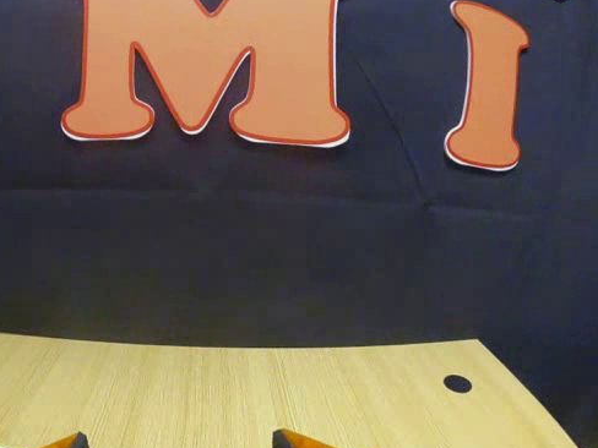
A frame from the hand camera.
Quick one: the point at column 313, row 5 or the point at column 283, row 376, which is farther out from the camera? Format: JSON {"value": "point at column 283, row 376"}
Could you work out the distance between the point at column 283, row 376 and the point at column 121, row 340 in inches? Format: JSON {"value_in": 10.7}
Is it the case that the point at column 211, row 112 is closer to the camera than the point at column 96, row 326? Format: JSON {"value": true}
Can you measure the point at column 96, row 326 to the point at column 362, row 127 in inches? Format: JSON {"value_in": 20.5}
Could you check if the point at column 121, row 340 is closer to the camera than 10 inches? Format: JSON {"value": false}
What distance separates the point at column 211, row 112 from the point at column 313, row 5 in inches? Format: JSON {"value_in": 8.2}
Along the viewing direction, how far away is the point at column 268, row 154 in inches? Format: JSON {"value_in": 19.3}
